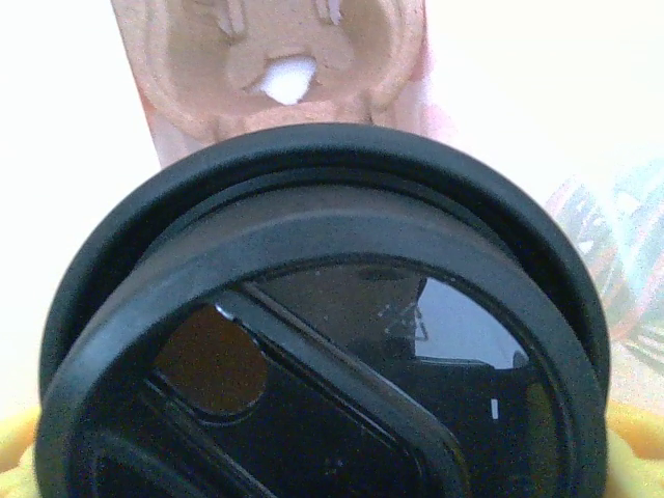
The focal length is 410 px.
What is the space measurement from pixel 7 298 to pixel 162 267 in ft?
0.763

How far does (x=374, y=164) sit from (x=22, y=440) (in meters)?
0.075

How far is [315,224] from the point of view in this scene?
4.7 centimetres

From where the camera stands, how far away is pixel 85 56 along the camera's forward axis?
0.187 meters

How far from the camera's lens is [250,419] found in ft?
0.171

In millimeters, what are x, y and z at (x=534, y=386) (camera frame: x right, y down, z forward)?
(25, 18, 51)

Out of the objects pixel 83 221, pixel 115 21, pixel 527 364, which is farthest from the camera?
pixel 83 221

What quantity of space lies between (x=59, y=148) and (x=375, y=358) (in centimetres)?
21.2

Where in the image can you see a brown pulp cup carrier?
[281,62]

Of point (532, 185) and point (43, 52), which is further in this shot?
point (532, 185)

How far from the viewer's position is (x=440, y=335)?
0.169ft

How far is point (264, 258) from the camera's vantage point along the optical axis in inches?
1.82

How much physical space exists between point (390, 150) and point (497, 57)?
0.182 m

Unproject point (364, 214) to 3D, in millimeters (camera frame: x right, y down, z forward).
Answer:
(3, -4, 47)

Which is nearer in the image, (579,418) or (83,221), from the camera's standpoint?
(579,418)

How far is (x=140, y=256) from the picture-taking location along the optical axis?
0.205ft

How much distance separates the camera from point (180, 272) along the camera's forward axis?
0.046m

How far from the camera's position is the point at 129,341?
0.153ft
